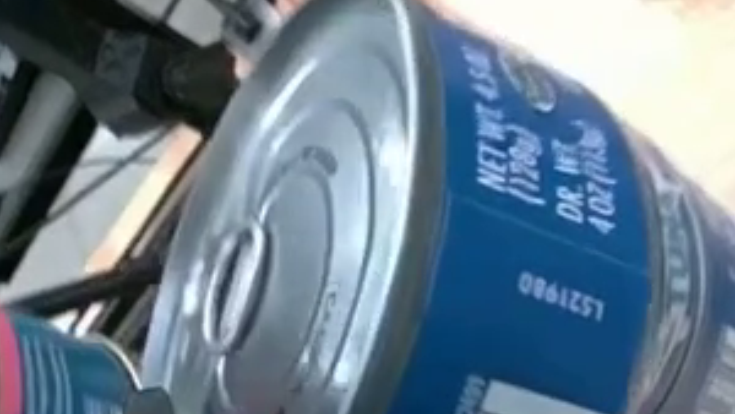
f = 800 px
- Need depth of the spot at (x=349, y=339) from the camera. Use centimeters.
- 8.1 centimetres
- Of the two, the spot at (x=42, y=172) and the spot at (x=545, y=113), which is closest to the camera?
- the spot at (x=545, y=113)
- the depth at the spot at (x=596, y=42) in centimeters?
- 52.9 centimetres
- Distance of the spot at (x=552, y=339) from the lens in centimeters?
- 8.1 centimetres
